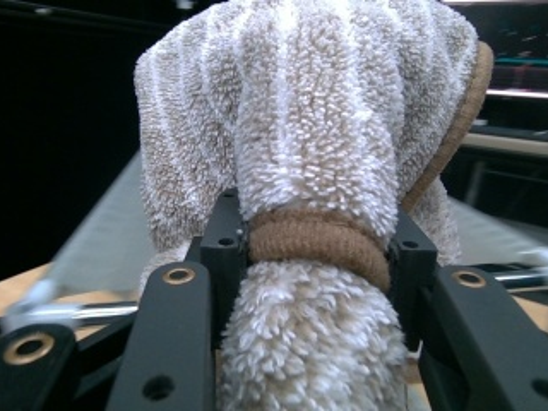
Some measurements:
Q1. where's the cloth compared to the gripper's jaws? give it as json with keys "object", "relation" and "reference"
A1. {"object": "cloth", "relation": "between", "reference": "gripper jaws"}

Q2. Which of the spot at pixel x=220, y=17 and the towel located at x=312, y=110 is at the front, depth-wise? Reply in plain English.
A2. Out of the spot at pixel x=220, y=17 and the towel located at x=312, y=110, closest to the camera is the towel located at x=312, y=110.

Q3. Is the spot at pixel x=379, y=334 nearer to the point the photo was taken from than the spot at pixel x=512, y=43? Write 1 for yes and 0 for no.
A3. 1

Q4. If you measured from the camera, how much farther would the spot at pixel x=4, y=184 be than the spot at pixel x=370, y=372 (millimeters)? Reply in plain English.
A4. The depth gap between the spot at pixel x=370, y=372 and the farther spot at pixel x=4, y=184 is 939 mm.

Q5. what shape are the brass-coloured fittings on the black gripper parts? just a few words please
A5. small round rings

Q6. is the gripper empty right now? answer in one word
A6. no

